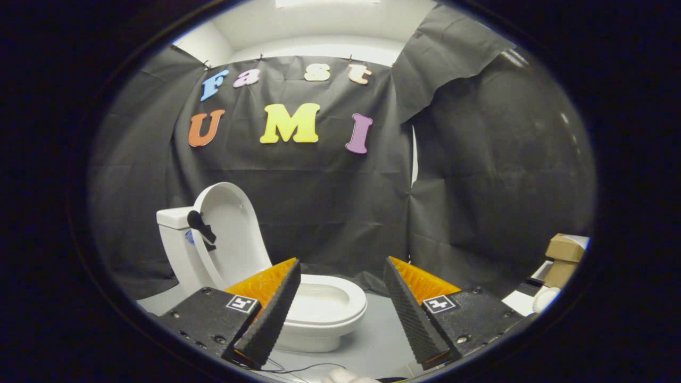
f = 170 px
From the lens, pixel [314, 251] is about 113.9 centimetres away.
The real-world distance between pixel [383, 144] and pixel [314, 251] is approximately 98.5 centimetres.
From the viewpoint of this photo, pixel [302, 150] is 104.2 centimetres away.
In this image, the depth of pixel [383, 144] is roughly 111.7 centimetres.
